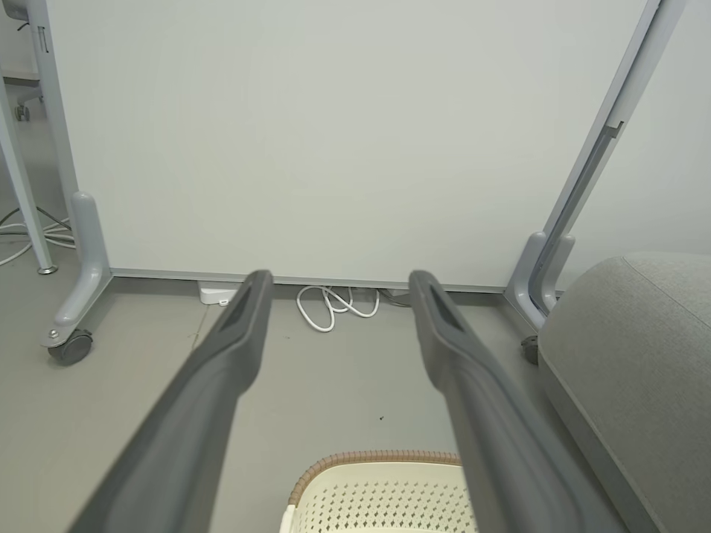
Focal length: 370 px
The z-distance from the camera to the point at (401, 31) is 572 millimeters.
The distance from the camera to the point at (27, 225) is 757 millimeters.
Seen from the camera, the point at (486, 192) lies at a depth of 759 millimeters.
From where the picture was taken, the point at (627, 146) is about 736 millimeters away.
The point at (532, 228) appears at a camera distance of 829 millimeters.
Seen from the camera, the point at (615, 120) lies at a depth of 707 millimeters.
